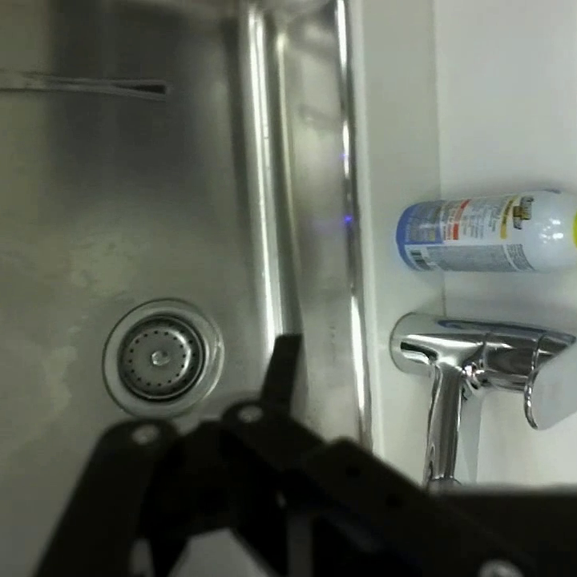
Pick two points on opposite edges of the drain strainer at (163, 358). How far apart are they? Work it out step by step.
True span ≈ 11.3 cm
Edges: (103, 358), (222, 358)
Span in the image = 222 − 103 = 119 px
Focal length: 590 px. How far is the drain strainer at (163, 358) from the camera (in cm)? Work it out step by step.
Depth = focal length × true span ÷ span in the image = 590 × 11.3 ÷ 119 = 56.0 cm
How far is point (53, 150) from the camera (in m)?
0.517
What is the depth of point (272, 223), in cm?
57.8
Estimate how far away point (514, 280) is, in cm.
54.4
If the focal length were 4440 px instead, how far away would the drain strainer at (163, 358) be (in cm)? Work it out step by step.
Depth = focal length × true span ÷ span in the image = 4440 × 11.3 ÷ 119 = 421.6 cm
